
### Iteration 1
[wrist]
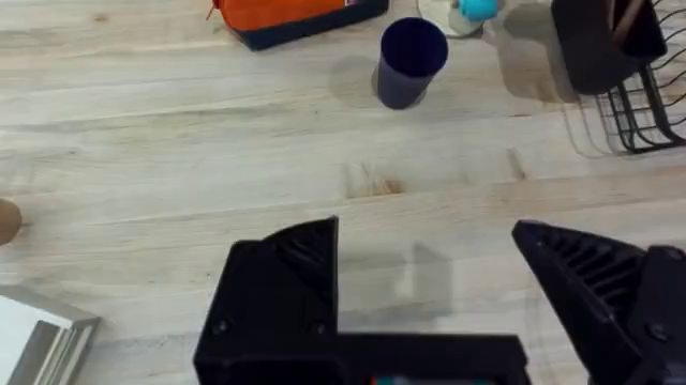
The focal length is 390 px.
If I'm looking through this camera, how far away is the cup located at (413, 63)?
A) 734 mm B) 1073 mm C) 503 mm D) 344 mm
C) 503 mm


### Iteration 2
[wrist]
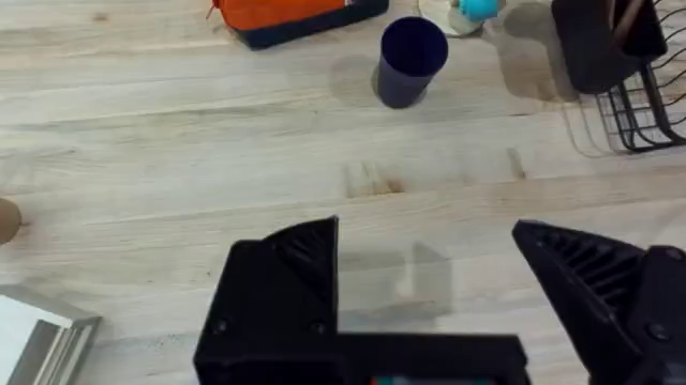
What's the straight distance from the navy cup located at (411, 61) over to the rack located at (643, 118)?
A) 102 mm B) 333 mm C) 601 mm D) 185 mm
B) 333 mm

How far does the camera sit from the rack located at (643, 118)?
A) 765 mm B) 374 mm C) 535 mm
C) 535 mm

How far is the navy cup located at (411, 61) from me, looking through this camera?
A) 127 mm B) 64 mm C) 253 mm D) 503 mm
D) 503 mm

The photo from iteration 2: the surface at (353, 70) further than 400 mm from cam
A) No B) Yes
B) Yes


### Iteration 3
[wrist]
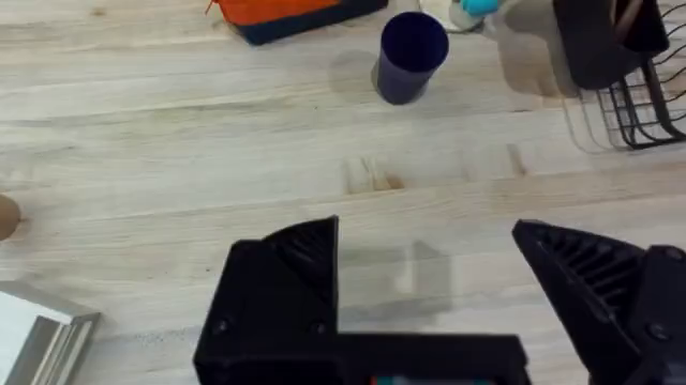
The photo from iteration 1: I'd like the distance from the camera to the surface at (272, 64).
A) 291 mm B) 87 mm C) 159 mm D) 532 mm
D) 532 mm

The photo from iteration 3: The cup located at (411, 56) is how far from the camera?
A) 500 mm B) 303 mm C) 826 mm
A) 500 mm

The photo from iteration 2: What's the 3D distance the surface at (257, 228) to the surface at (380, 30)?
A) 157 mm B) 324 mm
B) 324 mm

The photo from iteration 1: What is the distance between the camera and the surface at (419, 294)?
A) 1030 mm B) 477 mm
B) 477 mm

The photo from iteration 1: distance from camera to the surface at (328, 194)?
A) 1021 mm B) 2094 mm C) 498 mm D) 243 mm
C) 498 mm

